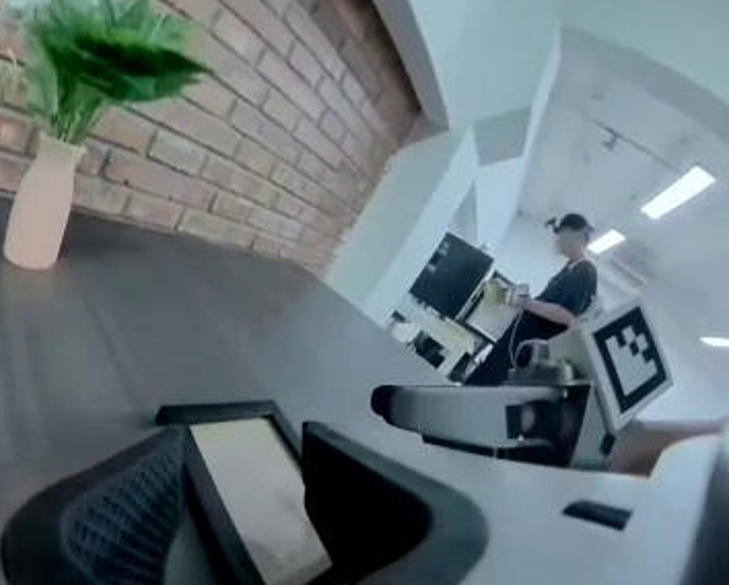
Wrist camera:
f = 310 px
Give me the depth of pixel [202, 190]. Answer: around 52.9 cm
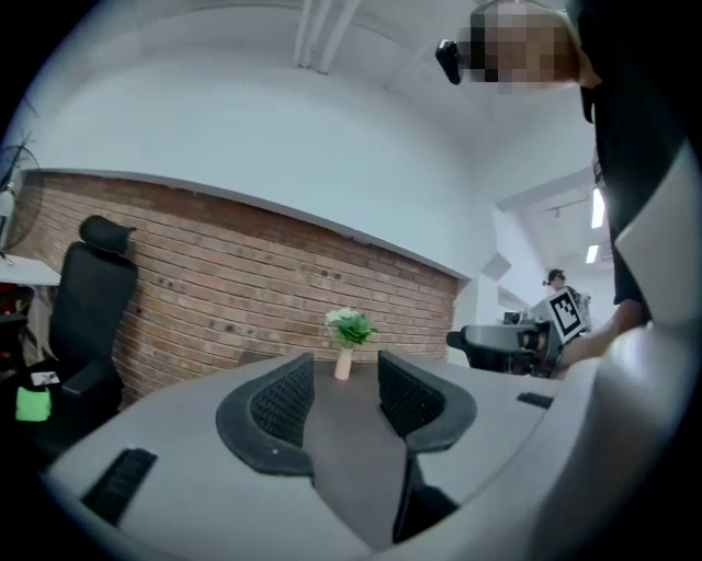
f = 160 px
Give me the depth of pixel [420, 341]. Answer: around 106.3 cm
